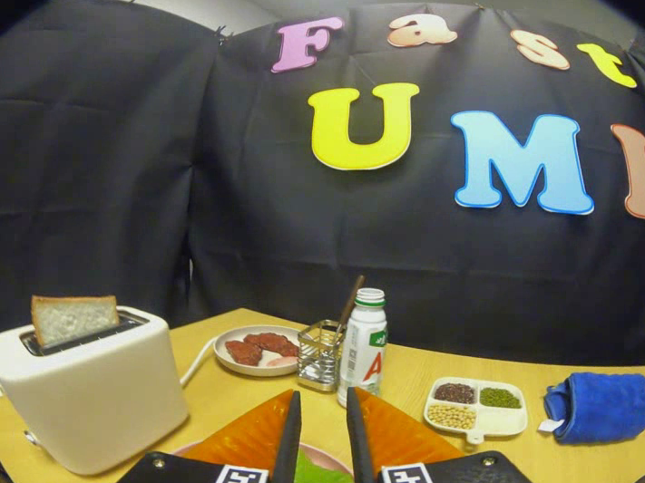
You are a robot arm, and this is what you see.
**I want to know how far the white bottle seen at (365, 349) is from the camera. Answer in cm.**
34.4 centimeters

**I want to know how far the spot at pixel (210, 144) is from the camera. Answer in cm.**
92.7 centimeters

**I want to know how far the spot at pixel (207, 425) is from the camera. Answer in cm.**
29.0 centimeters

**I want to know how far the spot at pixel (552, 132) is from the camera. Answer in cm.**
51.4 centimeters

